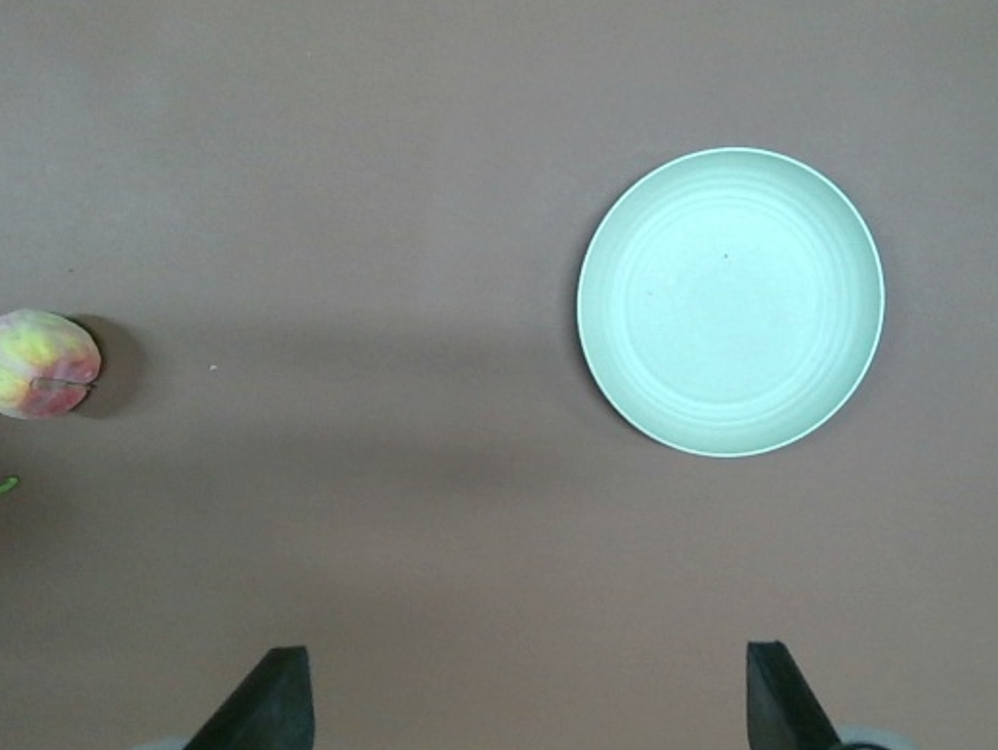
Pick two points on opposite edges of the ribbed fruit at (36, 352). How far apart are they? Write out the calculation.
True span ≈ 7.8 cm
Endpoints: (5, 415), (56, 314)
Span in pixels = sqrt((56 - 5)^2 + (415 - 314)^2) = 113 px
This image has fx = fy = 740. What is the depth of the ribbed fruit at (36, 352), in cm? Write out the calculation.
Distance from the camera = focal length * true span / span in pixels = 740 * 7.8 / 113 = 51.1 cm
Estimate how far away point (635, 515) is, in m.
0.585
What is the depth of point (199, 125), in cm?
54.3
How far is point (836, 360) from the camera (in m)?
0.557
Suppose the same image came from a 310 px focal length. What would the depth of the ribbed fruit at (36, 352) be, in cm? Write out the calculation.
Distance from the camera = focal length * true span / span in pixels = 310 * 7.8 / 113 = 21.4 cm
